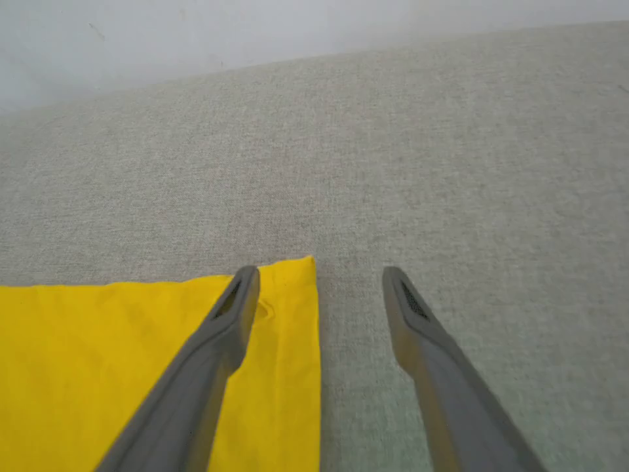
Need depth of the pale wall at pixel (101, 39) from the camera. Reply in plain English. Estimated at 14.7 in.
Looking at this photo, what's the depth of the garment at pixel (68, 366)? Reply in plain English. I'd say 5.9 in.
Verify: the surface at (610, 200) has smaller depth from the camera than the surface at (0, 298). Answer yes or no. yes
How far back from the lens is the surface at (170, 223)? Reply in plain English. It's about 7.2 in away.
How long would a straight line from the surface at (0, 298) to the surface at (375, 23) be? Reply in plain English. Looks like 15.7 in.
